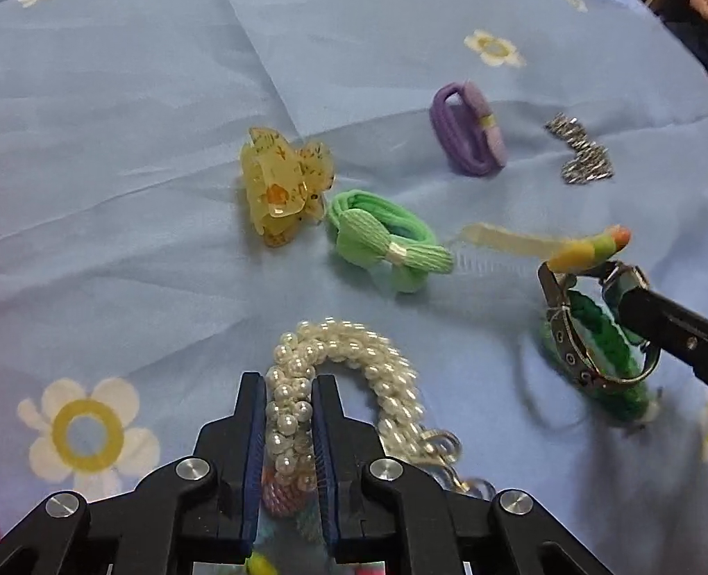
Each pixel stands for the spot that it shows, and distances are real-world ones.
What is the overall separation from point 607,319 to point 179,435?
17.7 centimetres

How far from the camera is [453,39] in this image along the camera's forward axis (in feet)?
0.871

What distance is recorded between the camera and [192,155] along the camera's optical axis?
169mm

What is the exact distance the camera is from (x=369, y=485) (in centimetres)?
7.4

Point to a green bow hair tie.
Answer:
(383, 242)

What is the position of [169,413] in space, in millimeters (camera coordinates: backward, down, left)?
(-128, 42, 59)

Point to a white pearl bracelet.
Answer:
(362, 364)

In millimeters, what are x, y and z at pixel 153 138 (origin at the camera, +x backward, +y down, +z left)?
(-166, -66, 87)

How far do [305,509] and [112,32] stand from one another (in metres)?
0.256

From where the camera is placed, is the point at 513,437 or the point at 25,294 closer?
the point at 25,294

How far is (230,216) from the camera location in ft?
0.535

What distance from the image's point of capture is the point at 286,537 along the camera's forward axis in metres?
0.119

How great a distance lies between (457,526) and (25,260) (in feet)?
0.548

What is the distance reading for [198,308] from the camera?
14.5 cm

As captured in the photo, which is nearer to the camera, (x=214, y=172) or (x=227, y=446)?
(x=227, y=446)

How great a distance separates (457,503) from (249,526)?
0.127 ft

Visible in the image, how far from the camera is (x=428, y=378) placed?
0.524 ft

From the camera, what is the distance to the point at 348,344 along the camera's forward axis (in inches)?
5.27

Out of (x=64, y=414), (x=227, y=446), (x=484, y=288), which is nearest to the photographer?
(x=227, y=446)
